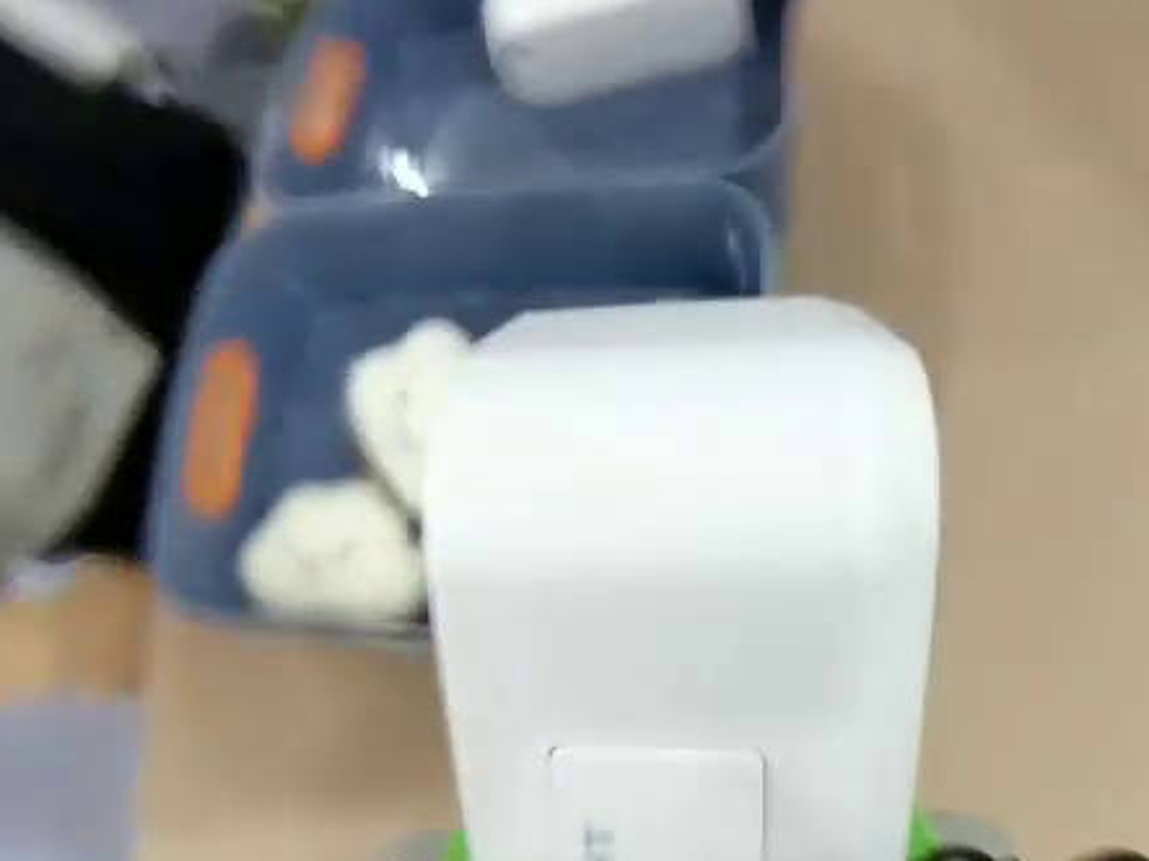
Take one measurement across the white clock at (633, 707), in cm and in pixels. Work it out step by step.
Physical size: about 4.5 cm
Edges: (448, 712), (923, 700)
Size in pixels = sqrt((923 - 448)^2 + (712 - 700)^2) = 475 px
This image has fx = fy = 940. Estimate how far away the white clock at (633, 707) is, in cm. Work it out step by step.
Depth = focal length * physical size / size in pixels = 940 * 4.5 / 475 = 8.9 cm
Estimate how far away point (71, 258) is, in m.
0.494
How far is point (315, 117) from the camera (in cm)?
47.3
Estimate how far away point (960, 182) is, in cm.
47.3
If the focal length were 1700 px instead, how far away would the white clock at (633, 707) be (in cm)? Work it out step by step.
Depth = focal length * physical size / size in pixels = 1700 * 4.5 / 475 = 16.1 cm
